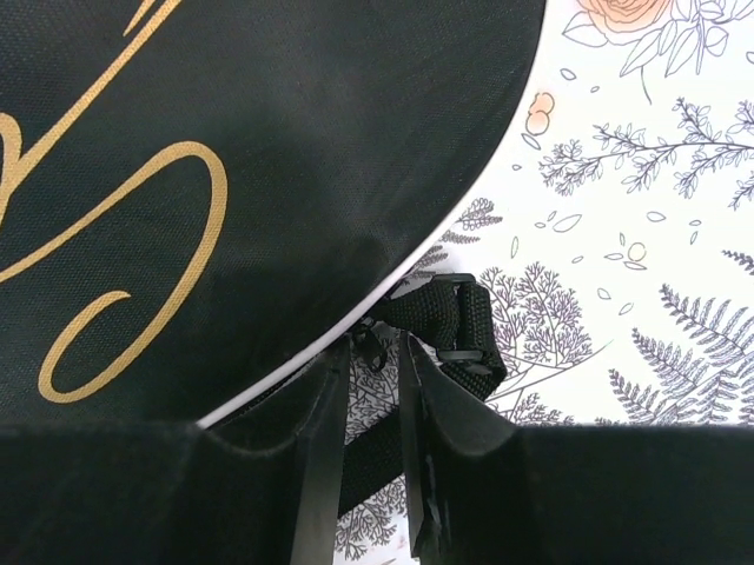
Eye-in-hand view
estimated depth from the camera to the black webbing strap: 15.1 cm
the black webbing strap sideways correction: 2.4 cm to the right
